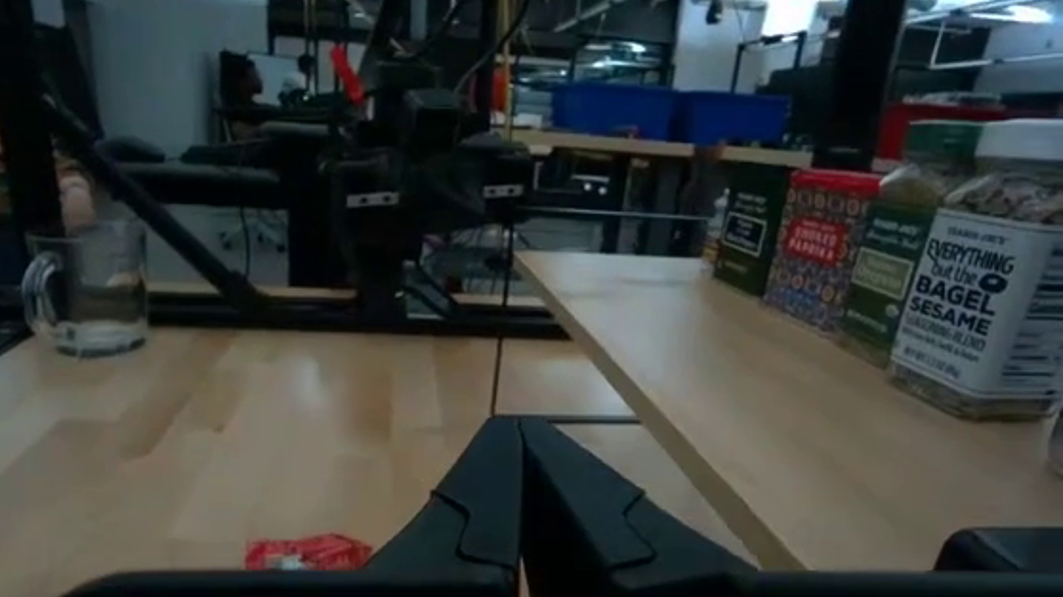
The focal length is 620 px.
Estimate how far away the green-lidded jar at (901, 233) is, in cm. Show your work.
Real span ≈ 10.8 cm
Opposite edges: (849, 350), (952, 121)
Span in the image = √((952 − 849)² + (350 − 121)²) = 251 px
Distance from the camera = focal length × real span ÷ span in the image = 620 × 10.8 ÷ 251 = 26.7 cm
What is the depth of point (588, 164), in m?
2.947
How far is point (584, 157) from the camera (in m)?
2.772
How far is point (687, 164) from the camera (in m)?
2.453
